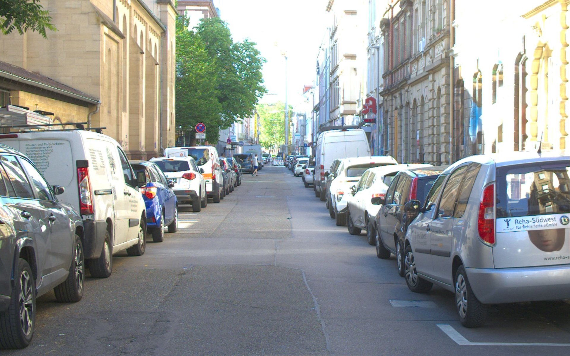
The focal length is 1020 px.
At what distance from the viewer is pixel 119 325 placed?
9580 mm

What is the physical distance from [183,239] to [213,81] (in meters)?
45.9

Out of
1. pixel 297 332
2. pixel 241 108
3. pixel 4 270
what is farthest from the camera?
pixel 241 108

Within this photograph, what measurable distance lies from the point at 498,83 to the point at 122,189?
15.4m

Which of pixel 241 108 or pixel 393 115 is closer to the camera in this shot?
pixel 393 115

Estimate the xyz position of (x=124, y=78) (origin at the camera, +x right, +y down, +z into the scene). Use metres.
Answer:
(-6.41, -3.86, 41.13)

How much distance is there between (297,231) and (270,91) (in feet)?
186

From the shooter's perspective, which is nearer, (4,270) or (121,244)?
(4,270)

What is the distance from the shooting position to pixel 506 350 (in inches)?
343

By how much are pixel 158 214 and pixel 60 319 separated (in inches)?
322

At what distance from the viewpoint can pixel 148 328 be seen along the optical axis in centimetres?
942

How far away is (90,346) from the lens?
849 centimetres

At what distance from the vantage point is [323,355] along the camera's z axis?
27.4 feet

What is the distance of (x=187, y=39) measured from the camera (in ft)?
216

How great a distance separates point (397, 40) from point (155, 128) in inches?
540

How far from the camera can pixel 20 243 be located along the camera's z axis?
7.87m

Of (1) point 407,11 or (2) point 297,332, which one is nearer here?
(2) point 297,332

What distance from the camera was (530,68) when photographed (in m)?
23.9

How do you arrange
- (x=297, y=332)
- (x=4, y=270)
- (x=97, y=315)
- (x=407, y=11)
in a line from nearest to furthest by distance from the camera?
(x=4, y=270)
(x=297, y=332)
(x=97, y=315)
(x=407, y=11)

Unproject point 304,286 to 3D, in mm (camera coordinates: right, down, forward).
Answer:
(268, 1411, 12888)

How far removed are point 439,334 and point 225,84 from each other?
192ft

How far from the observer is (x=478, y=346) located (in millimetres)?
8933

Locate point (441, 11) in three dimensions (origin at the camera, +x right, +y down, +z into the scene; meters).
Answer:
(5.80, -5.92, 37.19)
